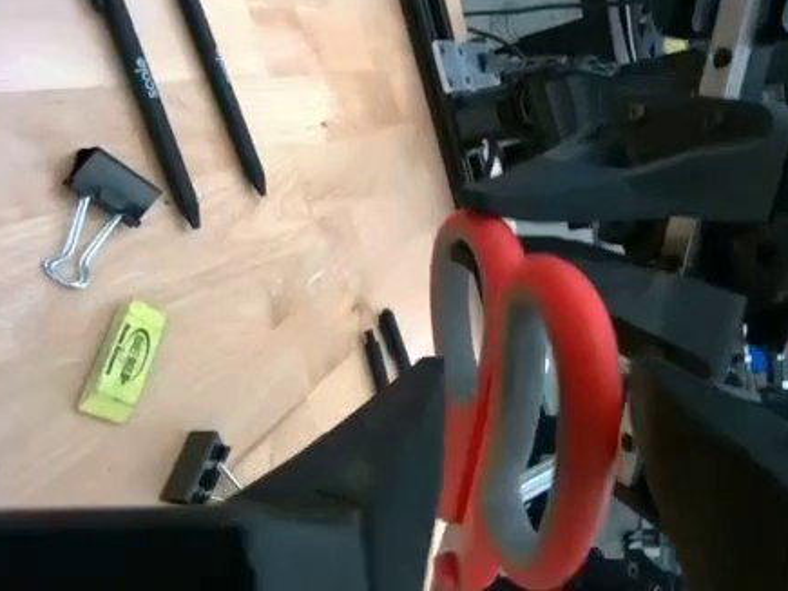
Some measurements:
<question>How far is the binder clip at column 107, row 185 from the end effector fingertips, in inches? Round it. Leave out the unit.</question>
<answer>9</answer>
